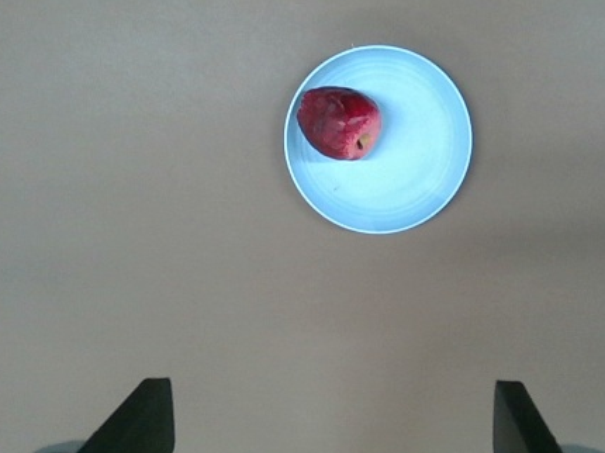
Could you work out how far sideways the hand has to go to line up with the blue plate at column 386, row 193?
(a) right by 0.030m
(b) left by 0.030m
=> a
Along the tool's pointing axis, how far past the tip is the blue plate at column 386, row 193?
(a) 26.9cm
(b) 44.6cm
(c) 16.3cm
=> b
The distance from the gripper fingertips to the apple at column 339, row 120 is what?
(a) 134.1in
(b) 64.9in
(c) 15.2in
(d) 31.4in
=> c
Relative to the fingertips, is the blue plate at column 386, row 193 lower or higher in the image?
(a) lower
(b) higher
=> b
